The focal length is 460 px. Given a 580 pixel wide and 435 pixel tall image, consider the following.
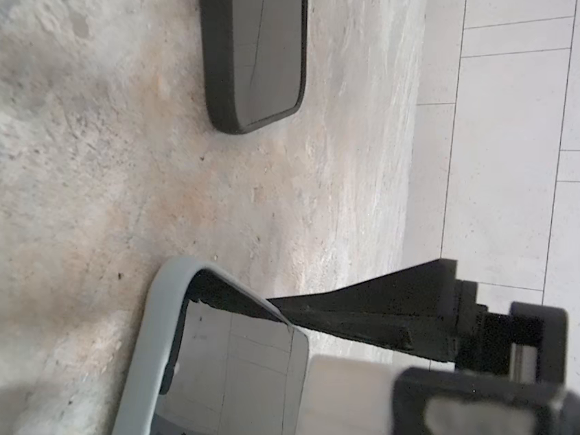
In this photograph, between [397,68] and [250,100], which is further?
[397,68]

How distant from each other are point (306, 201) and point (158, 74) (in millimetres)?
147

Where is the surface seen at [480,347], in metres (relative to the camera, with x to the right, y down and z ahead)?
(0.060, 0.041, 0.174)

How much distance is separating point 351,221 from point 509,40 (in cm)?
49.0

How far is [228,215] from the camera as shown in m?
0.170

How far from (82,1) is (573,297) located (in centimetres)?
74.5

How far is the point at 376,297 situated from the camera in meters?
0.178

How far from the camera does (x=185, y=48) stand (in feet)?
0.441

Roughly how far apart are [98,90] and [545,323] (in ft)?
0.464

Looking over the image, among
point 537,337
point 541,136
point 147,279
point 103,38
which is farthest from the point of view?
point 541,136

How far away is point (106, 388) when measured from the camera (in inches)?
4.33

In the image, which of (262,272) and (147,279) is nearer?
(147,279)

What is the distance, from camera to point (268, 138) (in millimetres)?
201

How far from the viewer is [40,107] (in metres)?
0.084

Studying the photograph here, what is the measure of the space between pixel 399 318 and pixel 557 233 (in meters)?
0.619

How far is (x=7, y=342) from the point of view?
8.0 centimetres

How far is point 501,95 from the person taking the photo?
73.2 cm

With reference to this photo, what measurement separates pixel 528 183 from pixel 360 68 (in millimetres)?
452

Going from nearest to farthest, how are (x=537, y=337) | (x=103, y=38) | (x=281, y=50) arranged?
(x=103, y=38) < (x=537, y=337) < (x=281, y=50)

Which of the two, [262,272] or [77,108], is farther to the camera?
[262,272]

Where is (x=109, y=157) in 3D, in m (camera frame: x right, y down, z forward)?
(-0.044, -0.014, 0.105)

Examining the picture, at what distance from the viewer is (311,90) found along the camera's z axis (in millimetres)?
254

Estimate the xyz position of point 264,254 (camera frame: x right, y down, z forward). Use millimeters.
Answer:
(-13, 16, 209)
